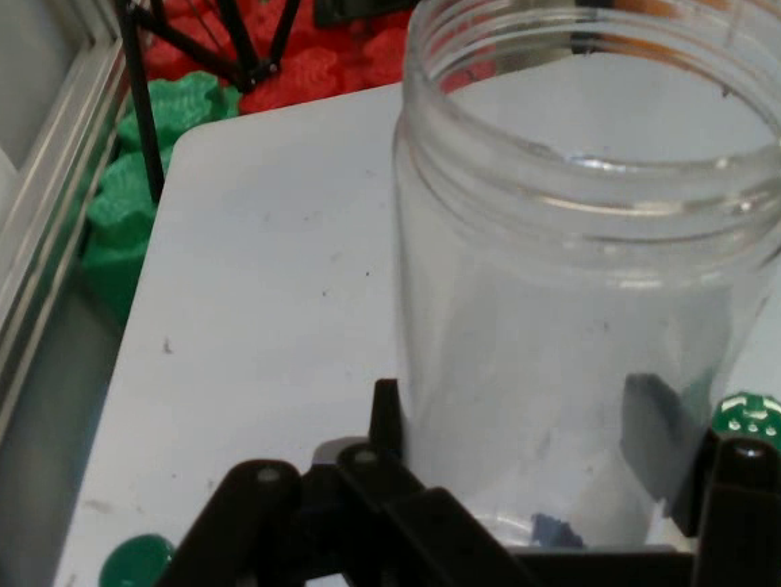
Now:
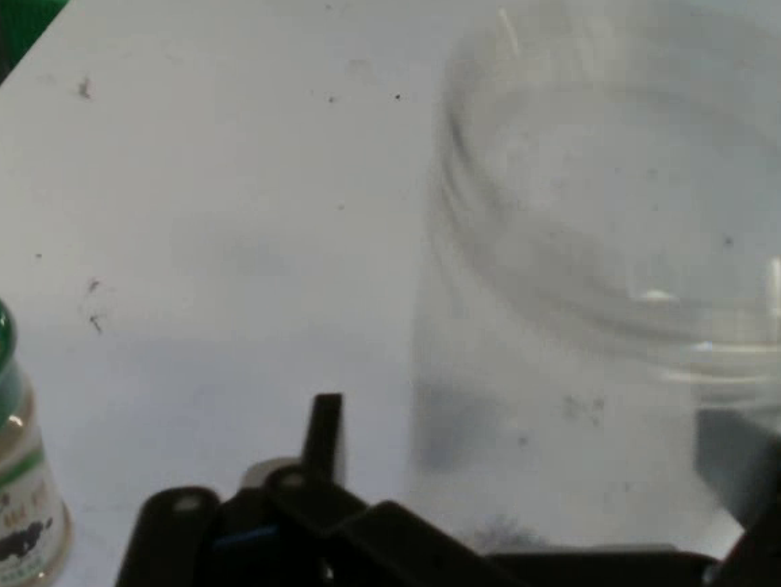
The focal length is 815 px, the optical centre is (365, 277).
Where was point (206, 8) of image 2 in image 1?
[226, 253]
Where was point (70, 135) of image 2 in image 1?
[169, 385]
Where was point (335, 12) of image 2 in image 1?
[312, 221]
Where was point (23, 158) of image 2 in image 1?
[145, 412]
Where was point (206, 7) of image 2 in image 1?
[226, 252]
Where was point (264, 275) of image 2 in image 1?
[311, 441]
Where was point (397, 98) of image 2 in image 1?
[368, 274]
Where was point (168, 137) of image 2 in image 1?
[228, 363]
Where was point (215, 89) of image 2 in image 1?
[248, 315]
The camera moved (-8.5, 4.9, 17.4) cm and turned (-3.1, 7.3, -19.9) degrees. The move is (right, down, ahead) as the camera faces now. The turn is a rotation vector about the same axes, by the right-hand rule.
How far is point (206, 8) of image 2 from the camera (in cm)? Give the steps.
Same point in image 1: (226, 253)
Lens distortion: small
Without the rotation = (226, 253) rotated by (3.1, -7.3, 19.9) degrees = (142, 142)
Parallax in y = 142 - 8 = 134 px
Pixels from centre = 142 - 277 = -135 px
Depth = (focal length * move down - pixels from centre * move ahead) / parallax = (815 * 4.9 - (-135) * 17.4) / 134 = (3993.5 - (-2349)) / 134 = 6342.5 / 134 = 47.3 cm
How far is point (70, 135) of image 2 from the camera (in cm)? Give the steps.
Same point in image 1: (169, 385)
Lens distortion: small
Without the rotation = (169, 385) rotated by (3.1, -7.3, 19.9) degrees = (39, 251)
Parallax in y = 251 - 135 = 116 px
Pixels from centre = 251 - 277 = -26 px
Depth = (focal length * move down - pixels from centre * move ahead) / parallax = (815 * 4.9 - (-26) * 17.4) / 116 = (3993.5 - (-452.4)) / 116 = 4445.9 / 116 = 38.3 cm
